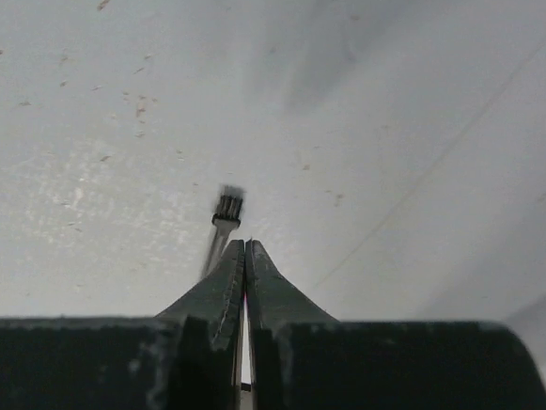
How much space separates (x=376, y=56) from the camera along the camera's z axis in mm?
152

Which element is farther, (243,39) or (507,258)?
(507,258)

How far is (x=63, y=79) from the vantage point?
0.143 meters

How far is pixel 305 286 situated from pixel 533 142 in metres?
0.134

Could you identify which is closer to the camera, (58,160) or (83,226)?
(58,160)

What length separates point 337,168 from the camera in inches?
7.28

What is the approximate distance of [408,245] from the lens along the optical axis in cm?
22.5

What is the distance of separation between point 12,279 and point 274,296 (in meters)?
0.187

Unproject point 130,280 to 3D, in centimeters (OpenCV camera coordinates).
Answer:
(-8.0, 4.2, 22.0)

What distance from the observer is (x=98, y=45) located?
5.41 inches

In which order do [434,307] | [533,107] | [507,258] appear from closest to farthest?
[533,107] → [507,258] → [434,307]

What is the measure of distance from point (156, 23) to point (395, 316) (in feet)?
0.738

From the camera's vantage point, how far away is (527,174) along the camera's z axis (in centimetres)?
19.9

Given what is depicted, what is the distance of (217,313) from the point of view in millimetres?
80

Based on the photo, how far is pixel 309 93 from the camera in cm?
15.9

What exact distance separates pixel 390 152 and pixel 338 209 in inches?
1.46

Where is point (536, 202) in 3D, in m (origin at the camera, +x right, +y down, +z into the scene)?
(0.133, -0.001, 0.213)

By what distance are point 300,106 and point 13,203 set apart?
137mm

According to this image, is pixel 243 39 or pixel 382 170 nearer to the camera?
pixel 243 39

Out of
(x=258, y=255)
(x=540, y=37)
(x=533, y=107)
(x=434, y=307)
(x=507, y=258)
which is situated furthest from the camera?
(x=434, y=307)

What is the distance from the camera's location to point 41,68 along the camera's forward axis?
5.50 inches

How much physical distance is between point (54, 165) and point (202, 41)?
0.084 m

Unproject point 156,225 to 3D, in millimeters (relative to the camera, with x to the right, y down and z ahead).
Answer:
(-57, 10, 195)
